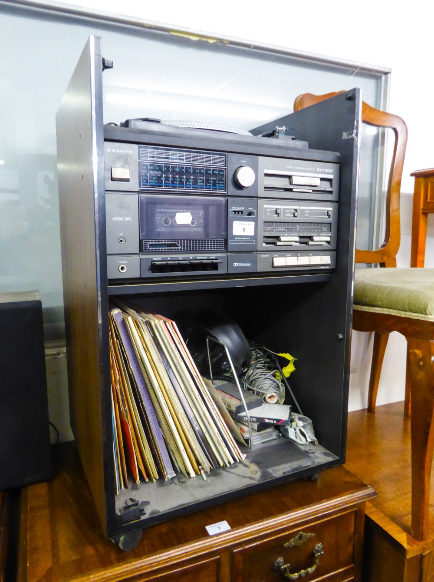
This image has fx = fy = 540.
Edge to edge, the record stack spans 16.6 cm.
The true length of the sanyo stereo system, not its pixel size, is 36.9 cm.
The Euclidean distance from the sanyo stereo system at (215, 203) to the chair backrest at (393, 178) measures 73.4 cm.
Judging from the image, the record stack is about 30.4 cm long.
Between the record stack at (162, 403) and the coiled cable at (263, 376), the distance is 31.1 cm.
